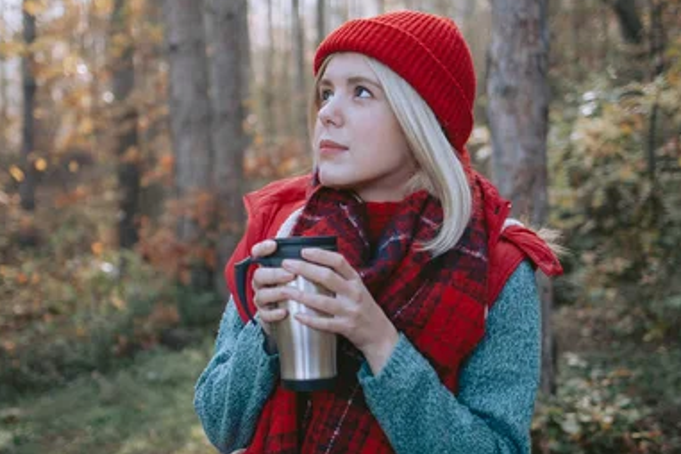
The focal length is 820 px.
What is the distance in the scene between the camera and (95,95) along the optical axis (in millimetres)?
14178

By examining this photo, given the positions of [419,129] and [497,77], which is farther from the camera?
[497,77]

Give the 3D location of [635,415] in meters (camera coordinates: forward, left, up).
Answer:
(4.87, -1.73, -1.11)

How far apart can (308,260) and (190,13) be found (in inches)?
357

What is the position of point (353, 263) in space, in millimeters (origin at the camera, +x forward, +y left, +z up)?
(1690, -25, -75)

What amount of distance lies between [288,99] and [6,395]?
733 inches

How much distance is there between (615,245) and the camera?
310 inches

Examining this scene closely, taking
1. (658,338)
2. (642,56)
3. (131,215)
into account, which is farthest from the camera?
(131,215)

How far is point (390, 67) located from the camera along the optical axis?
177cm

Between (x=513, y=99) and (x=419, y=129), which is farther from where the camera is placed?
(x=513, y=99)

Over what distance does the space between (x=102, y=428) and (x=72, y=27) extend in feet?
35.6

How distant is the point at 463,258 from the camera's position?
1708 mm

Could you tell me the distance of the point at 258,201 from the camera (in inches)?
77.2

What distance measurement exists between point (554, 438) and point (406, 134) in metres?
3.50

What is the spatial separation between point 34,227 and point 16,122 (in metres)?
6.42

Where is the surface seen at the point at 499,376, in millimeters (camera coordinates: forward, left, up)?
(1690, -324, -305)

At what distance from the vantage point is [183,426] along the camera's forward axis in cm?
631

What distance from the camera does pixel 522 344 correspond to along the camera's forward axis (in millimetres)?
1727

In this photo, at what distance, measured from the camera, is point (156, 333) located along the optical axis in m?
8.90

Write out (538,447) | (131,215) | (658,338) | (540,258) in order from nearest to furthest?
(540,258) → (538,447) → (658,338) → (131,215)

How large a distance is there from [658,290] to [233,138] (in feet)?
16.7

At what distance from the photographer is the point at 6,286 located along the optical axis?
10488 mm

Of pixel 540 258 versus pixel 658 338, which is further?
pixel 658 338
